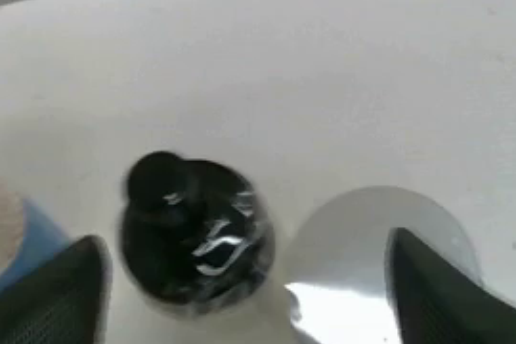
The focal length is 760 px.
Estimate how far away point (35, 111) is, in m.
0.46
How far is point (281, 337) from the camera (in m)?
0.34
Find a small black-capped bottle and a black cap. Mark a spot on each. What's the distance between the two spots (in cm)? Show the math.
Small black-capped bottle: pixel (197, 239), depth ≈ 26.8 cm
Black cap: pixel (163, 184), depth ≈ 25.2 cm
Offset in the image plane ≈ 2.3 cm
Depth offset = 26.8 - 25.2 = 1.6 cm
Distance = √(offset in the image plane² + depth offset²) = √(2.3² + 1.6²) = 2.8 cm
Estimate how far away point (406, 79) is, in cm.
41.8
